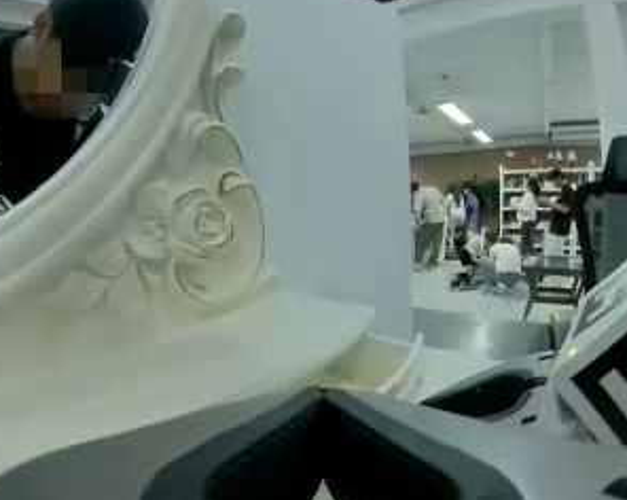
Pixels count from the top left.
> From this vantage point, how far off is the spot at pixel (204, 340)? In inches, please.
The depth is 10.7 inches.
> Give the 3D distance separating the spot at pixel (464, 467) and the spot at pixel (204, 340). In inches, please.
Roughly 9.9 inches.
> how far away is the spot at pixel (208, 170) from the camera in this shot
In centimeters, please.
29.4 centimeters from the camera.
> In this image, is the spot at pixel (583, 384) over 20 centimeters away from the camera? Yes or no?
no
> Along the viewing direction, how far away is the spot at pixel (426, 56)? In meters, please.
That's 2.704 meters.
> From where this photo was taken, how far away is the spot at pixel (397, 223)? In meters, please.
The camera is 0.725 meters from the spot at pixel (397, 223).
